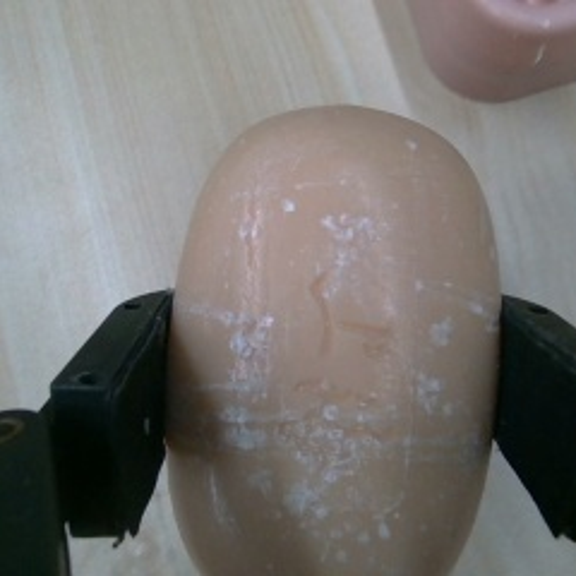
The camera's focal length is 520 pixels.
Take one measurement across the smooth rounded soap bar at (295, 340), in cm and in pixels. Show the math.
True span: about 5.1 cm
Edge pixels: (171, 334), (494, 350)
Span in the image = sqrt((494 - 171)^2 + (350 - 334)^2) = 323 px
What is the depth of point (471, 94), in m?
0.15
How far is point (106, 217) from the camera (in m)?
0.16
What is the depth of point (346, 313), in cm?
7.5
